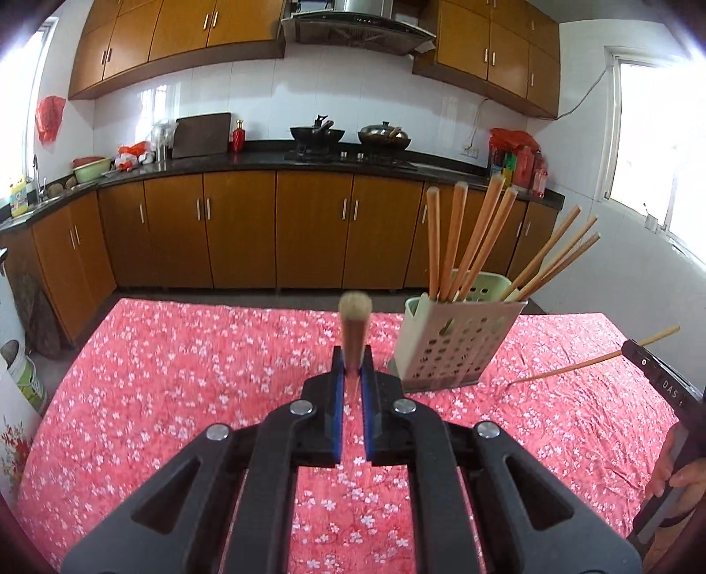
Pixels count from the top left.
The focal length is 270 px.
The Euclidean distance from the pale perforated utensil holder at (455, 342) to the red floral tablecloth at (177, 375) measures 0.3 m.
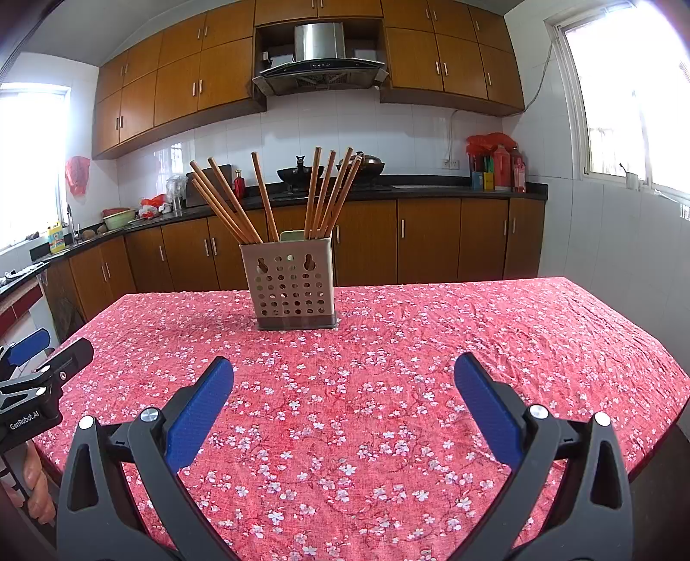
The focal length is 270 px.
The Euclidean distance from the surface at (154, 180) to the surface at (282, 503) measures 2.6 m.
